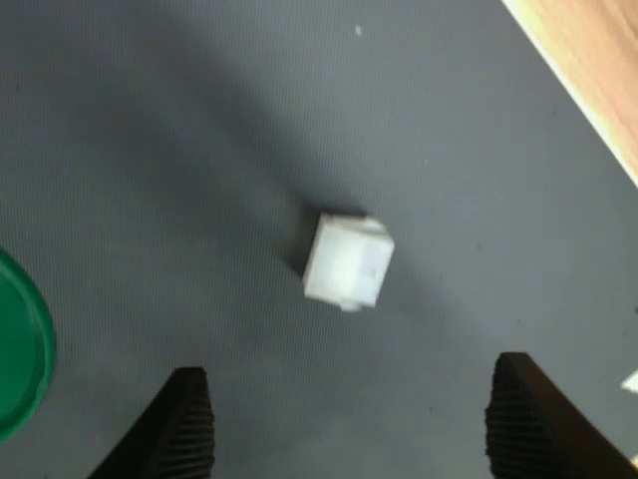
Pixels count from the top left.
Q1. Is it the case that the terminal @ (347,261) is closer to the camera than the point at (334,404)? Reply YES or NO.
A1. YES.

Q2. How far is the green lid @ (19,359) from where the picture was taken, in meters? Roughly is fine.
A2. 0.20

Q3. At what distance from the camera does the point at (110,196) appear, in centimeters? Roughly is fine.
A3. 19

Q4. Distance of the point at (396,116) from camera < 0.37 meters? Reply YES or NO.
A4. YES.

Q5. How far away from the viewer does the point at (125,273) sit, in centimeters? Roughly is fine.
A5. 20

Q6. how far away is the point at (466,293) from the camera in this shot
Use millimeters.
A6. 207

